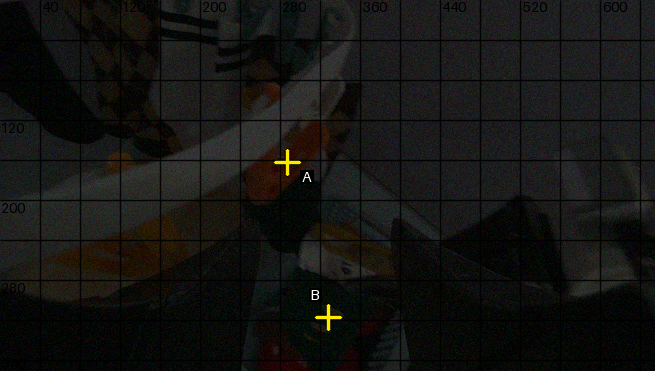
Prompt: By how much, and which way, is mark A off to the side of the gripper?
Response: 2 centimeters to the left

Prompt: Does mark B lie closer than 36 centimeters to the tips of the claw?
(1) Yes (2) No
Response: 1

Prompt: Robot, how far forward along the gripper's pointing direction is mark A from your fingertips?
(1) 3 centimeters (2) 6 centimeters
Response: 1

